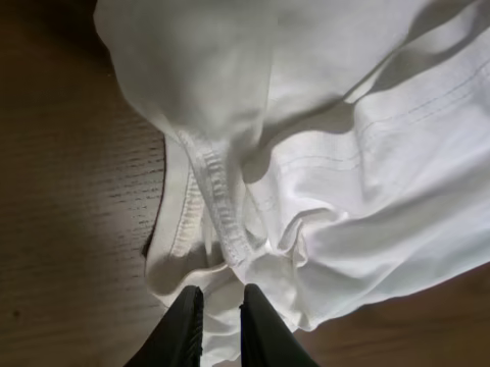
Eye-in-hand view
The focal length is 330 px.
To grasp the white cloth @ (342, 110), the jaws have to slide right.
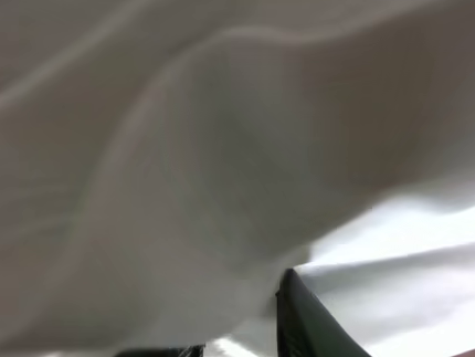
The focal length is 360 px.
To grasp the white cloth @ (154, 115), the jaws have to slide left.
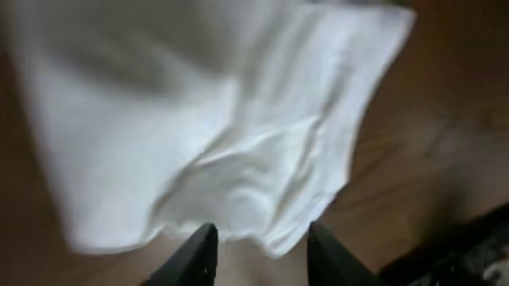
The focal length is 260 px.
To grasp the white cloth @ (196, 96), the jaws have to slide left.
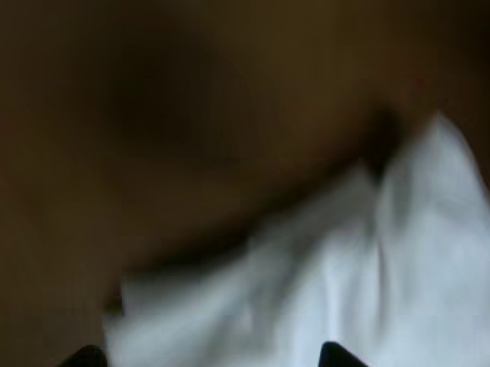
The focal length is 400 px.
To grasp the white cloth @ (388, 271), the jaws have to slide right.
